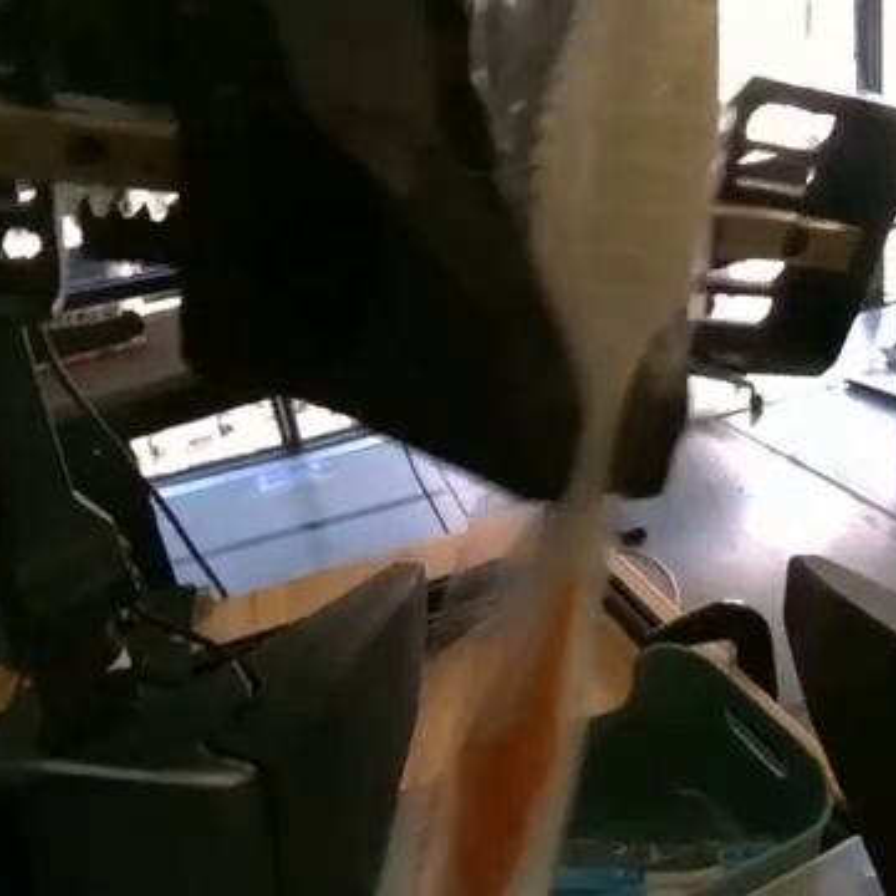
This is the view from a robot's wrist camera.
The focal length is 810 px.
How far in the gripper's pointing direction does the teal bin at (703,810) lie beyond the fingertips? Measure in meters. 0.218 meters.
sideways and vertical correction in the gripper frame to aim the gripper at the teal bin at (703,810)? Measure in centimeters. Right 6.9 centimeters, down 25.8 centimeters.
